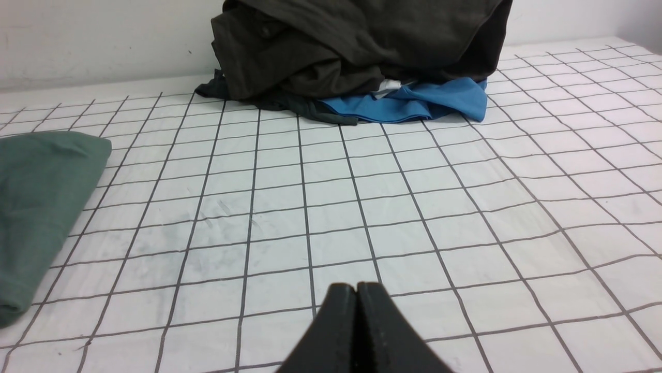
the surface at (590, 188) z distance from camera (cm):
41.4
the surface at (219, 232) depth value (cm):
40.1
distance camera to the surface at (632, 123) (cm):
51.3
